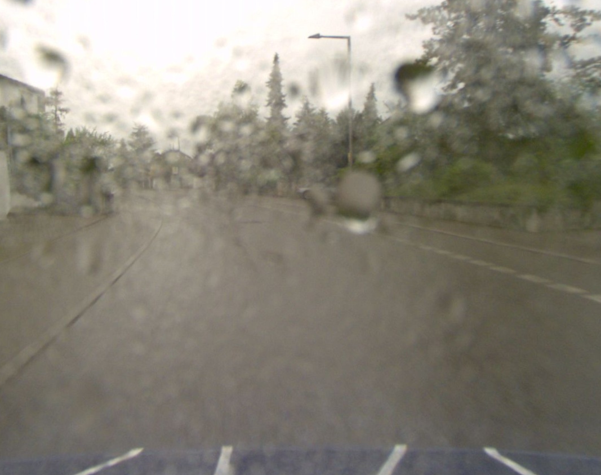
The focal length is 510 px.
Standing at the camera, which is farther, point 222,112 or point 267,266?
point 222,112

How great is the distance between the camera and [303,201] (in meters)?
33.3

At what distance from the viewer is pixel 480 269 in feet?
30.5

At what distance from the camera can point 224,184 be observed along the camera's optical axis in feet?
188

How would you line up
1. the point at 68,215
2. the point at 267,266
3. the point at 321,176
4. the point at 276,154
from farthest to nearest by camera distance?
the point at 276,154 > the point at 321,176 > the point at 68,215 > the point at 267,266

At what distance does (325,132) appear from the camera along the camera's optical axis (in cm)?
4073

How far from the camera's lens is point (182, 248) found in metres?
13.0

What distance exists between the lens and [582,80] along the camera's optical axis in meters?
19.1

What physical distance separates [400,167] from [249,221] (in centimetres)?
679

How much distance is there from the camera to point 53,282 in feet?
27.3

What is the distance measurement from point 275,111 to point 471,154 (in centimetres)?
3760

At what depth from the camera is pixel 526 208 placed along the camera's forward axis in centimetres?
1295

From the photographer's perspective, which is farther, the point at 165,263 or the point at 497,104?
the point at 497,104

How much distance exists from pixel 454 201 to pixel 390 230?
101 inches

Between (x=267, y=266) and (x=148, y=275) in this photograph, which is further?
(x=267, y=266)

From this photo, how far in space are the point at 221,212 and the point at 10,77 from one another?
18.1 metres

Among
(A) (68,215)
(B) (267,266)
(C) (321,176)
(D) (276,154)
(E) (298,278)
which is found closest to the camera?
(E) (298,278)

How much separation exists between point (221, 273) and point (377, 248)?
431 cm

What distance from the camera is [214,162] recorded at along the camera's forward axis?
71962 millimetres

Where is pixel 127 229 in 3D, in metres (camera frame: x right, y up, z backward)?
(-6.26, 0.27, -17.72)

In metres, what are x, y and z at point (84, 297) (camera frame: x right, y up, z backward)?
(-3.24, -0.89, -7.34)

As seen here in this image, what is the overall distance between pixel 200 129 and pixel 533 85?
117 ft

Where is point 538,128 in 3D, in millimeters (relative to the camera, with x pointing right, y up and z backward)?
(9577, 4565, -22348)
